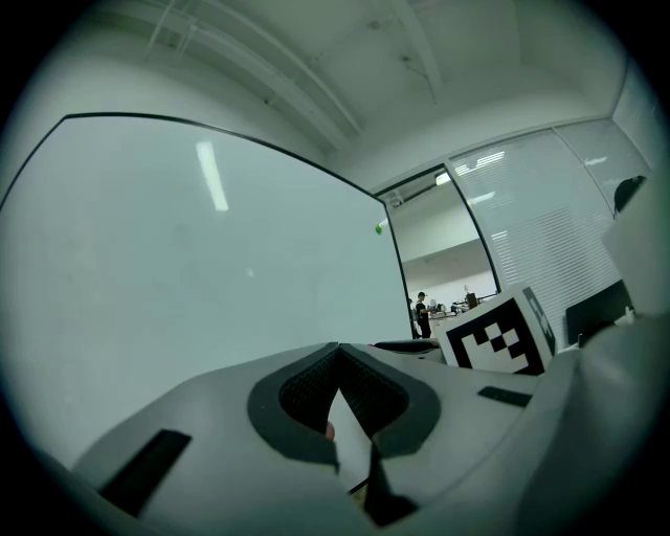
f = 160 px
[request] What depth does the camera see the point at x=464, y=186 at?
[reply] 97.0 cm.
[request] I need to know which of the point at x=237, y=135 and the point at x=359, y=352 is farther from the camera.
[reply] The point at x=237, y=135.
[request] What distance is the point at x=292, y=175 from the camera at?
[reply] 35.8 cm.
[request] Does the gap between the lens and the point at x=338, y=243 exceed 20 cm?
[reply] Yes.
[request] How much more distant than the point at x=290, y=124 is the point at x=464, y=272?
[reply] 151.7 cm.
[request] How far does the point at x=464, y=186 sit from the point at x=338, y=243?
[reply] 129.5 cm.
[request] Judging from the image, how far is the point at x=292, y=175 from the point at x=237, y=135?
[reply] 18.1 cm.
